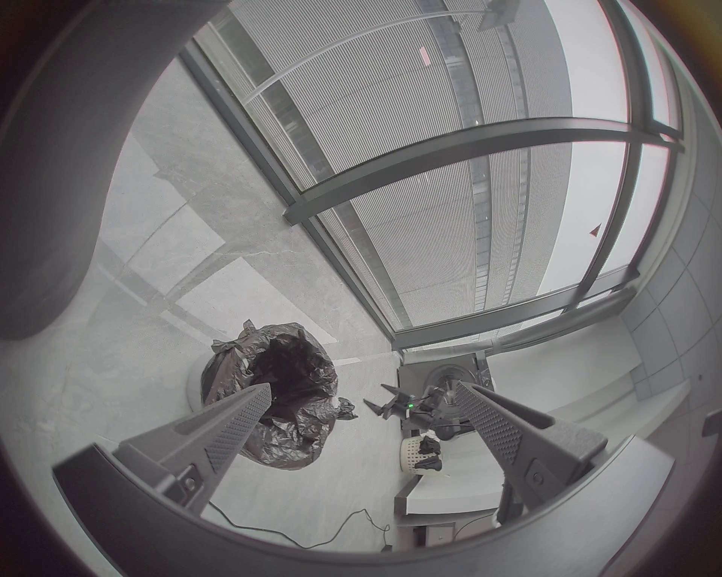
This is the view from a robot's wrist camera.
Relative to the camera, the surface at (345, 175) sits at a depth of 64.5cm.
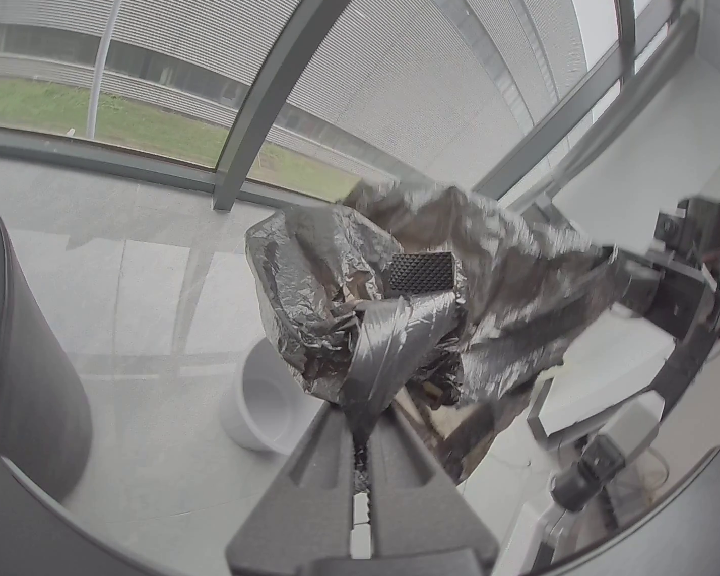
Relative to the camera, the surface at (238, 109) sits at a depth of 59.7cm.
